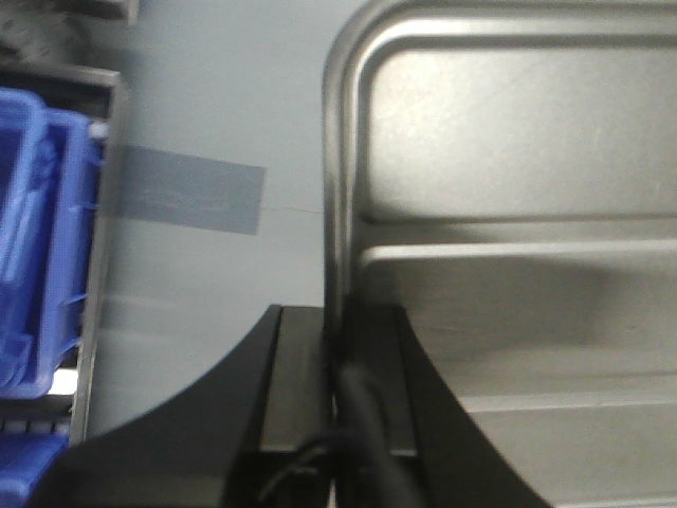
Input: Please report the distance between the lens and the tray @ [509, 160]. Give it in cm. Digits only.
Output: 11.9
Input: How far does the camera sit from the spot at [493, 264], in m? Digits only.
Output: 0.131
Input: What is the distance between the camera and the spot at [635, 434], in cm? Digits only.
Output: 15.9
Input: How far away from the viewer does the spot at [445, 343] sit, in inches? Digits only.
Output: 5.4
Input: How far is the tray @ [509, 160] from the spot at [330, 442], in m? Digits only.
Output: 0.076
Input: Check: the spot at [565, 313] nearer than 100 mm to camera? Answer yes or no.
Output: No.
